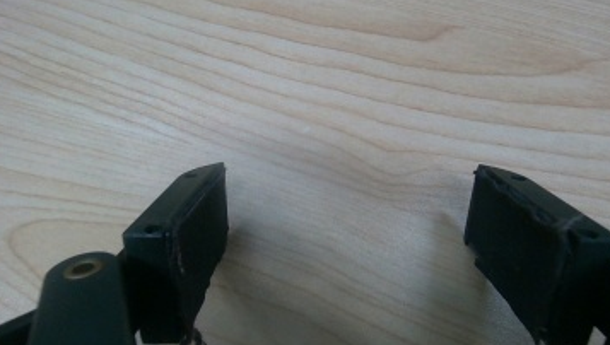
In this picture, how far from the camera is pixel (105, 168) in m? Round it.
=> ~0.12 m
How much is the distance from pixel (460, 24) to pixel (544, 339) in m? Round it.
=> ~0.12 m
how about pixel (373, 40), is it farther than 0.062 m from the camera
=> yes
